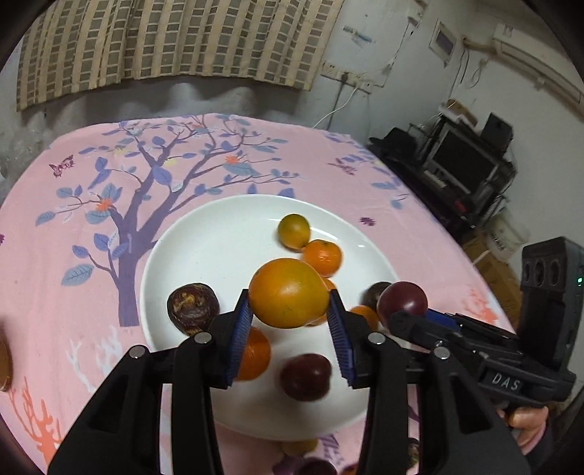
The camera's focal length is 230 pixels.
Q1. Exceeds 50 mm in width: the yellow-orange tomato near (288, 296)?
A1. nope

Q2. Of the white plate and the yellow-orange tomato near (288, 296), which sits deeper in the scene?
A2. the white plate

